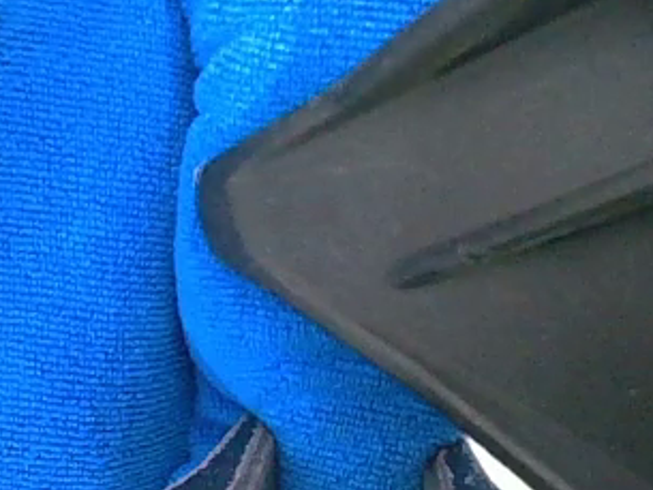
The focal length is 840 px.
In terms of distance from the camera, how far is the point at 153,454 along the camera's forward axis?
0.458ft

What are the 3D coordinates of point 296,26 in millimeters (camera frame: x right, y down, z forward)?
(-4, -28, 114)

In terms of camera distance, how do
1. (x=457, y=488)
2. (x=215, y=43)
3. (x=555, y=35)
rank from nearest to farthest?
(x=555, y=35) < (x=457, y=488) < (x=215, y=43)

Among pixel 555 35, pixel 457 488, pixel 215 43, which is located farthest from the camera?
pixel 215 43

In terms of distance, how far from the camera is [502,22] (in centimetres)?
8.1

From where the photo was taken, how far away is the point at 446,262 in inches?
3.73

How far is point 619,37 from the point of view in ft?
0.253

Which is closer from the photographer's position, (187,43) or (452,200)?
(452,200)

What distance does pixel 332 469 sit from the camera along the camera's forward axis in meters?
0.120

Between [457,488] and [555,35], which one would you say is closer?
[555,35]

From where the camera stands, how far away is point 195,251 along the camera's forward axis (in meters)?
0.127

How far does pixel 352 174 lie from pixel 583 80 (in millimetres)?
32

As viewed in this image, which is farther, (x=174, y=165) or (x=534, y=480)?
(x=174, y=165)

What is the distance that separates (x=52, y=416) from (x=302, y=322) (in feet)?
0.139

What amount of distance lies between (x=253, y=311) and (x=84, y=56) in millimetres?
45

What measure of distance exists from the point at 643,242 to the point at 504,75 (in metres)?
0.022

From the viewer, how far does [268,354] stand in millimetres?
123

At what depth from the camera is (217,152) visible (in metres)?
0.121

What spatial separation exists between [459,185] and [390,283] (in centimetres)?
1.5

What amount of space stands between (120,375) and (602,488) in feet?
0.264

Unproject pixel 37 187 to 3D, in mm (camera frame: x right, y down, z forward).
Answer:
(-42, -8, 127)

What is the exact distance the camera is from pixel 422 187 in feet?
0.315

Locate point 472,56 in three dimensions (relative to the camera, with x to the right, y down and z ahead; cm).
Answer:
(1.5, -1.9, 8.8)
